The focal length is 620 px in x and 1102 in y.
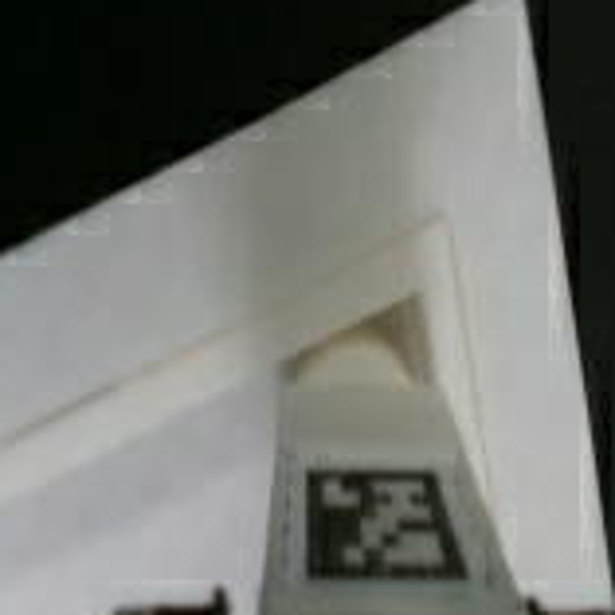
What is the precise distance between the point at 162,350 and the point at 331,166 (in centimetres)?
4.0

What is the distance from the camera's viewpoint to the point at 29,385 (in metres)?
0.13

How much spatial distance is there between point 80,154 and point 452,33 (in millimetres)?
90

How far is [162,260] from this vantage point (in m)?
0.13

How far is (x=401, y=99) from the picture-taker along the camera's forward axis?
122 millimetres

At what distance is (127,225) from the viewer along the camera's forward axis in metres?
0.13

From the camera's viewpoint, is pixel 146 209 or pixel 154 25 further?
pixel 154 25

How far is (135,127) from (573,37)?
105 millimetres

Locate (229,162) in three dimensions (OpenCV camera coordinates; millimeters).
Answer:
(-16, -16, 124)

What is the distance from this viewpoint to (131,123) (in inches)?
5.98

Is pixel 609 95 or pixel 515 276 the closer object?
pixel 515 276

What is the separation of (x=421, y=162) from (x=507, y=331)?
26 millimetres

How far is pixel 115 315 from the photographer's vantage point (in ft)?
0.42

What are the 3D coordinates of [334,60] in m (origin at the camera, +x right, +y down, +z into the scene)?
(0.007, -0.033, 0.148)

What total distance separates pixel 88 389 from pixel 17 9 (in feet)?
0.20

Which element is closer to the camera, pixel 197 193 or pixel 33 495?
pixel 197 193

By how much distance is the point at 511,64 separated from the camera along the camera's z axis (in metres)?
0.12

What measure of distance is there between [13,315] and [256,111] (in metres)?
0.06

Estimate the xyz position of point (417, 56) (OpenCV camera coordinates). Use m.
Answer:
(0.022, -0.028, 0.121)

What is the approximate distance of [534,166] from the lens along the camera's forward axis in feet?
0.40

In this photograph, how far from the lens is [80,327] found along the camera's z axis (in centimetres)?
12.8
